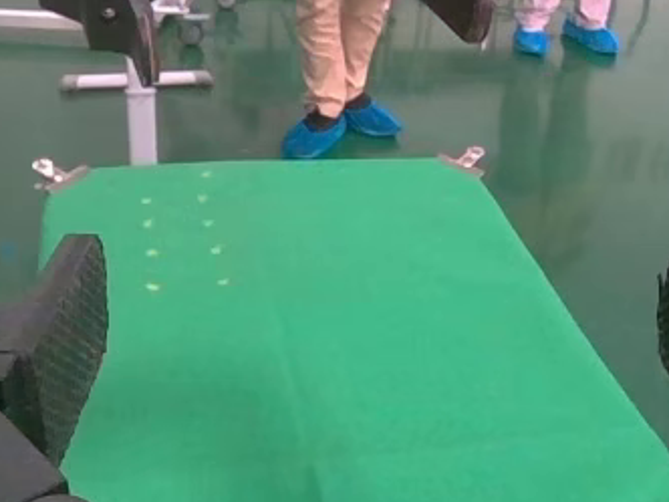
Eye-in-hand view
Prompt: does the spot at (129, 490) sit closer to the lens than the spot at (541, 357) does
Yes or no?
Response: Yes

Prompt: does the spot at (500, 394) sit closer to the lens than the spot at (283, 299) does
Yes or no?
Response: Yes

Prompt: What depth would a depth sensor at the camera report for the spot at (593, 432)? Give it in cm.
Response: 88 centimetres

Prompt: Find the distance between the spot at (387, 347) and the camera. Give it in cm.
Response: 100 centimetres

